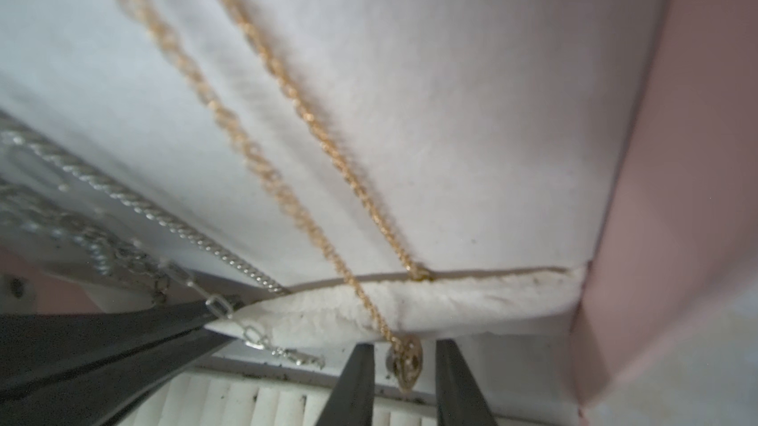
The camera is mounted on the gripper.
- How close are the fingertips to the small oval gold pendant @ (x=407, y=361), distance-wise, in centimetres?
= 0.4
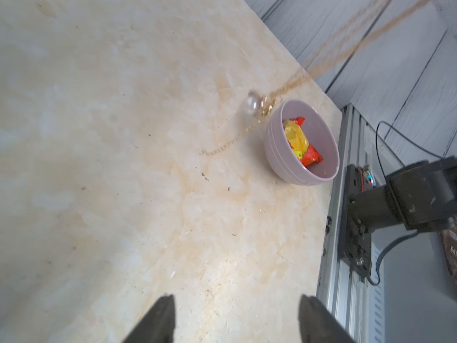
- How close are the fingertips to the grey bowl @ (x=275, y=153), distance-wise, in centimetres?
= 20.1
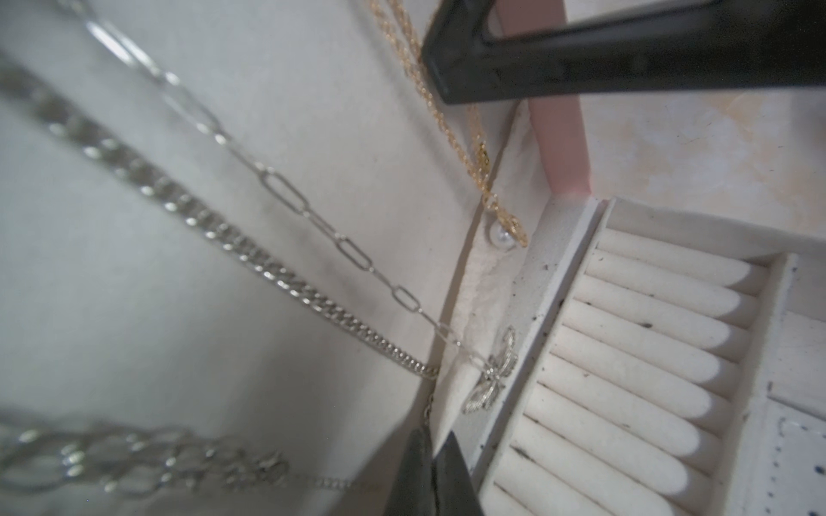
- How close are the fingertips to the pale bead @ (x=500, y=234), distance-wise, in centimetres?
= 7.5
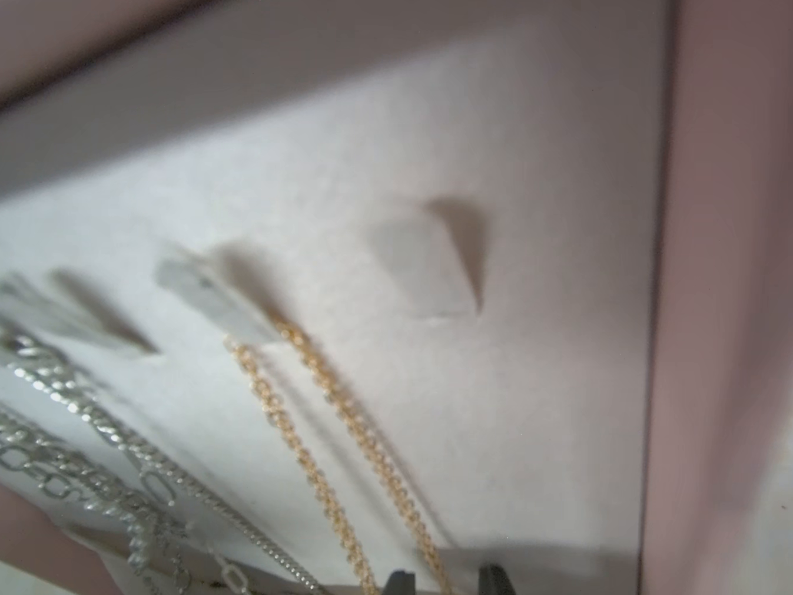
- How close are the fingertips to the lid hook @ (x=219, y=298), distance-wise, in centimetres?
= 7.7
